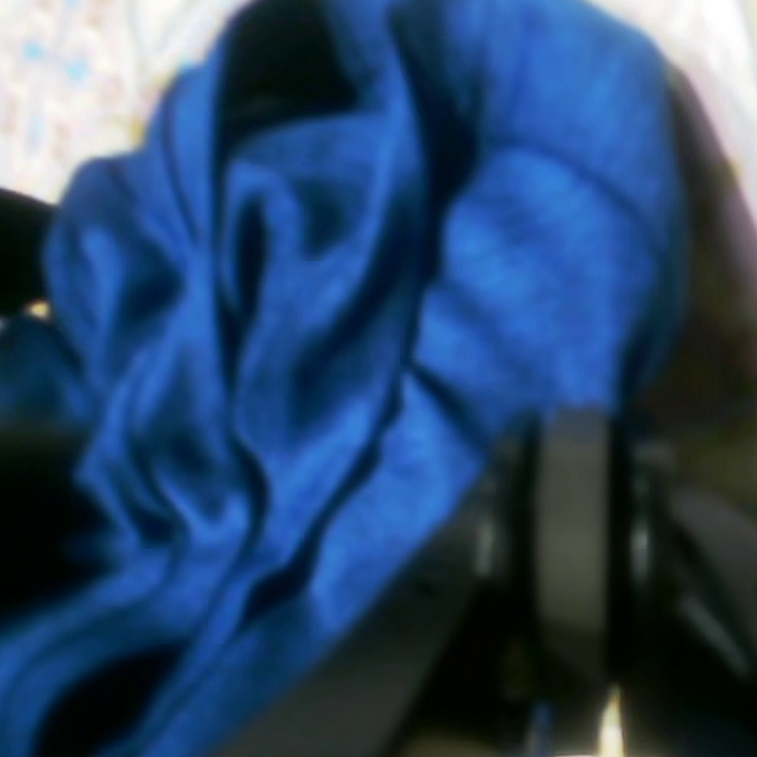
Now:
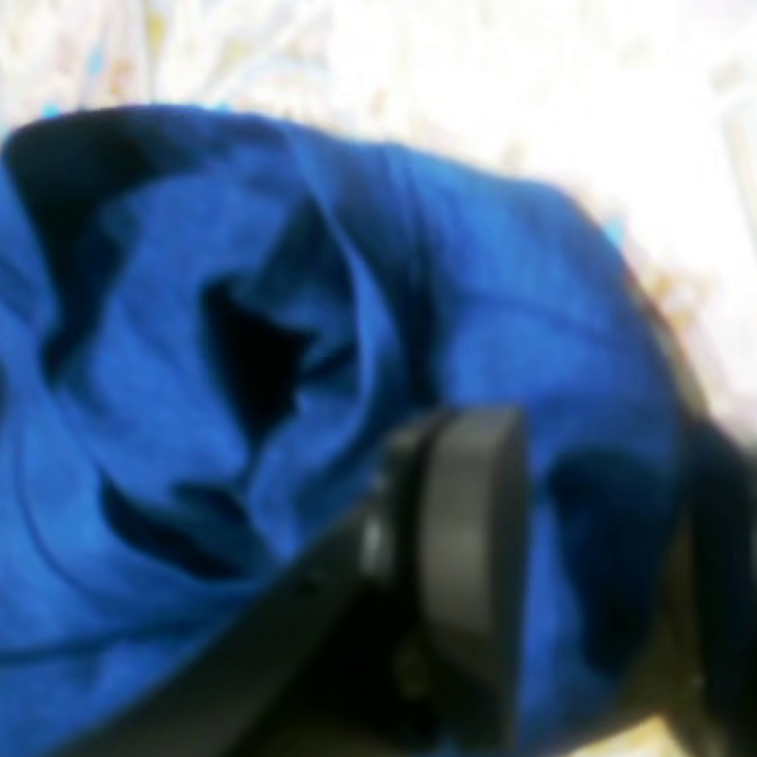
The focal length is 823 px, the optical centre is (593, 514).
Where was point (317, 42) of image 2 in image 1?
out of view
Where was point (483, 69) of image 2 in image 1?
out of view
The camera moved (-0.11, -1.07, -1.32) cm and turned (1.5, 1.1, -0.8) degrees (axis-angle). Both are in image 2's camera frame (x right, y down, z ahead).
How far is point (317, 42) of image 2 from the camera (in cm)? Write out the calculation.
Same point in image 1: out of view, so can't triangulate
Depth by eye ~ 22.6 cm
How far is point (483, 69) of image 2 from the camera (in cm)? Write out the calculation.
Same point in image 1: out of view, so can't triangulate
Depth by eye ~ 19.2 cm
